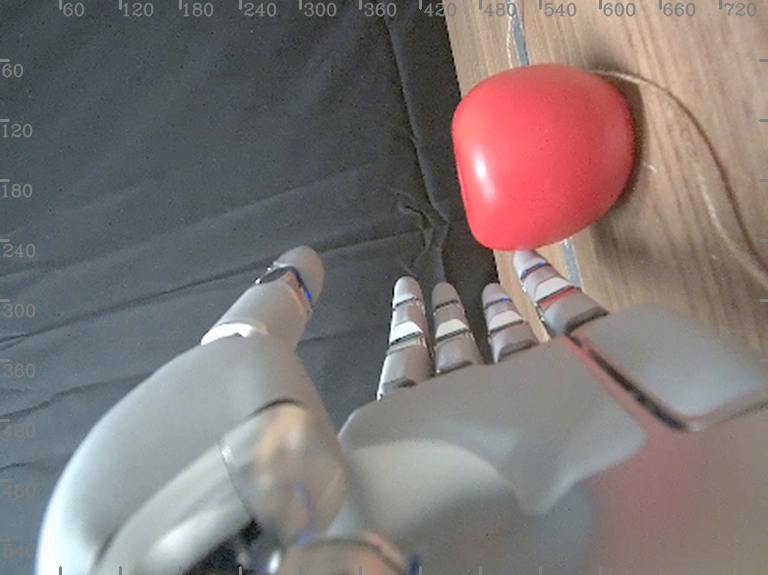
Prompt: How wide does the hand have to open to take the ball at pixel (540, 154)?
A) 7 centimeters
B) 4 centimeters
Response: A) 7 centimeters

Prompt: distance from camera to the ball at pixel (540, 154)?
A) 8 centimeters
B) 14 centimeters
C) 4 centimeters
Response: B) 14 centimeters

